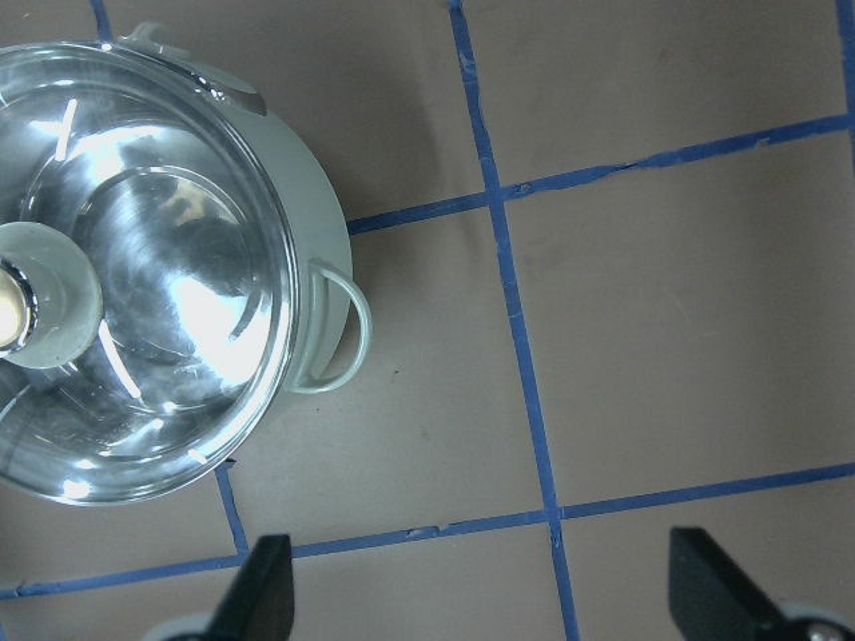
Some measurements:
lateral offset of the beige knob located at (14, 299) from the gripper fingers in mm? Answer in JSON. Use signs: + is right. -> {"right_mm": -188}
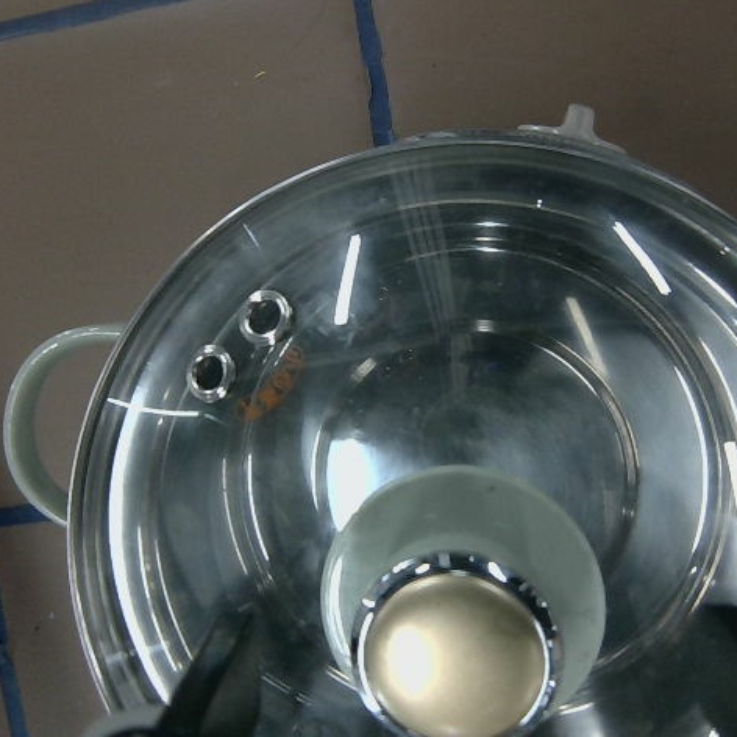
lateral offset of the beige knob located at (455, 662) from the gripper fingers in mm? Answer in JSON. Use signs: + is right. -> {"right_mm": -5}
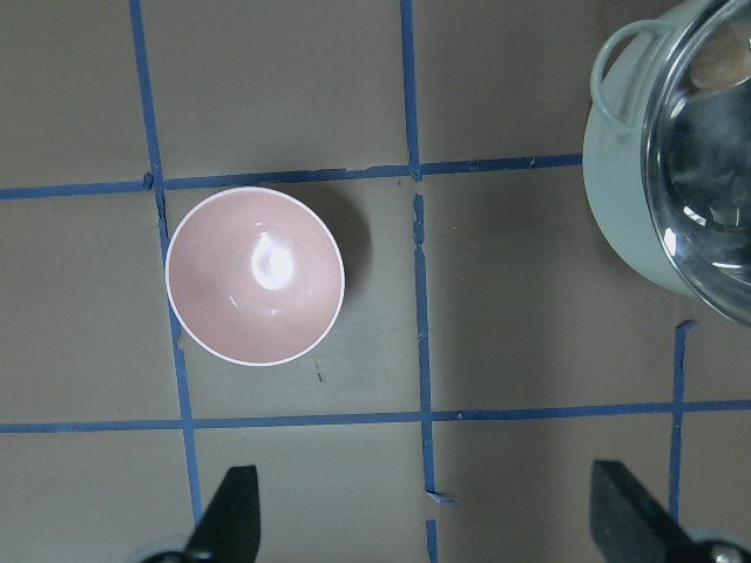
lateral offset of the bowl located at (254, 266) from the gripper fingers in mm? Answer in JSON. Positive means right. -> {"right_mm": -130}
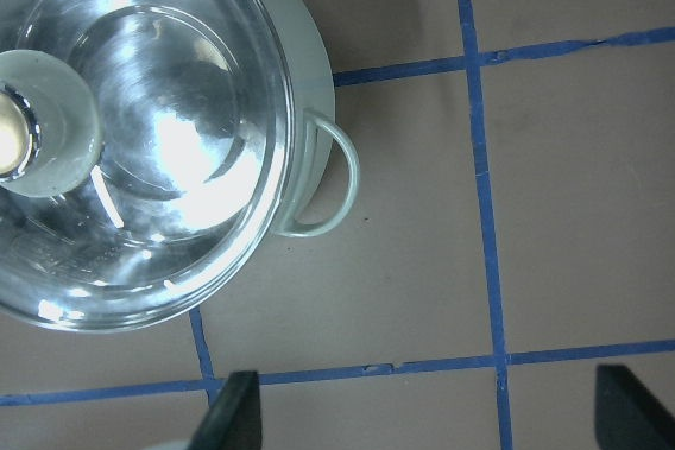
lateral offset of the beige knob located at (14, 126) from the gripper fingers in mm? Answer in JSON. Use signs: + is right. -> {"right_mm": -167}
